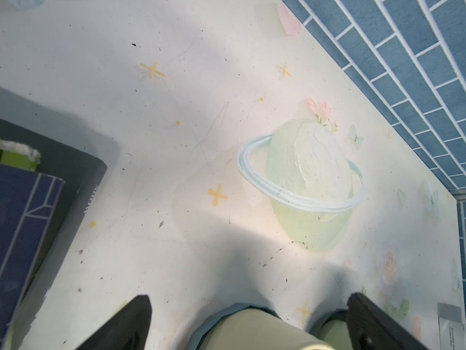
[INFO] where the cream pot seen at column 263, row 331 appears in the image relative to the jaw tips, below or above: below
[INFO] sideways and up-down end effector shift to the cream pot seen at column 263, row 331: 0.01 m right, 0.08 m down
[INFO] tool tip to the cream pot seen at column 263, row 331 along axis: 0.03 m
